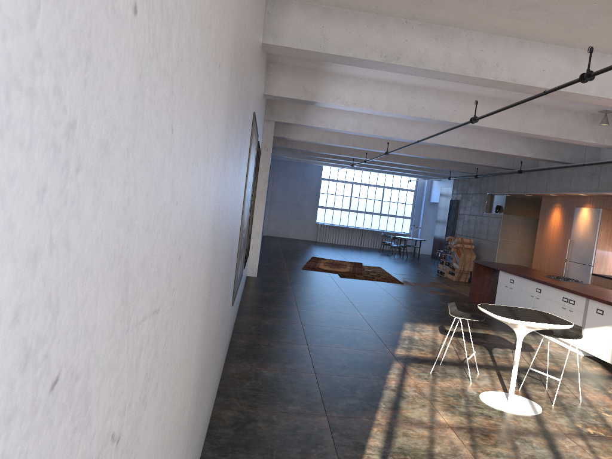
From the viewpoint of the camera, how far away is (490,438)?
454 cm

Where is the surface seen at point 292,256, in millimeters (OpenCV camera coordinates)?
(-1155, 502, 17000)

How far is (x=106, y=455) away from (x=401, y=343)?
666 centimetres

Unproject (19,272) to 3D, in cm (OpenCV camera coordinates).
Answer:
(-32, 3, 55)

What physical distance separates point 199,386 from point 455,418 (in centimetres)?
288

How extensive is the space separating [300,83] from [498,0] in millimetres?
4152

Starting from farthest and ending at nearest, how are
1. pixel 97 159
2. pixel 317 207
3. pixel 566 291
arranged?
pixel 317 207
pixel 566 291
pixel 97 159

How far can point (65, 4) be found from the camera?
23.2 inches

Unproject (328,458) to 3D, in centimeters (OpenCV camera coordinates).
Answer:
(0, 157, 383)

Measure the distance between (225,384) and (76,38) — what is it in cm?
473

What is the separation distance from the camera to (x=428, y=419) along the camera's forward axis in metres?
4.80

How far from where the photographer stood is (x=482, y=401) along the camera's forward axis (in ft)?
17.8

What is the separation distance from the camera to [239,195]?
4825 millimetres

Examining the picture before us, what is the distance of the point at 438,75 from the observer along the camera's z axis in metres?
6.17

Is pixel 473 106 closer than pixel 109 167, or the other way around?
pixel 109 167

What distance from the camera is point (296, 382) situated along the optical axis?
532cm

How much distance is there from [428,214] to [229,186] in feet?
73.7

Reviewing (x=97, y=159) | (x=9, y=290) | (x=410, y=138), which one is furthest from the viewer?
(x=410, y=138)

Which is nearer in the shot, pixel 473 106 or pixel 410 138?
pixel 473 106

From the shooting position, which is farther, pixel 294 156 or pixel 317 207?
pixel 317 207

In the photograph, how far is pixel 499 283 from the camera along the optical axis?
11.0 m

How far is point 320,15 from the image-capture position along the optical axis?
580 centimetres

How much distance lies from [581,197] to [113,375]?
41.7ft
